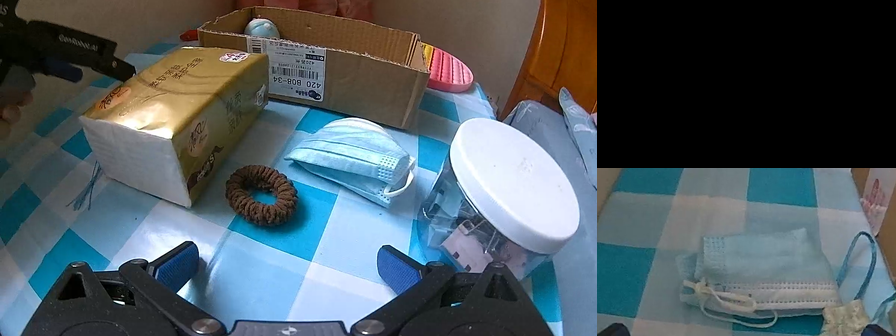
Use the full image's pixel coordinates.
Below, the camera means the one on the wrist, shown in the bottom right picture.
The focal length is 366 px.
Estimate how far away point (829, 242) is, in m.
0.254
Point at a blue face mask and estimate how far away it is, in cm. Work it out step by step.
Location: (759, 277)
Opposite edges: (682, 281), (830, 269)
Size in the image = √((830 - 682)² + (281 - 269)²) = 148 px
Physical size ≈ 8.4 cm
Distance from the camera = focal length × physical size / size in the image = 366 × 8.4 / 148 = 20.8 cm
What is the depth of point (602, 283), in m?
0.218
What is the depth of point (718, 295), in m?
0.189
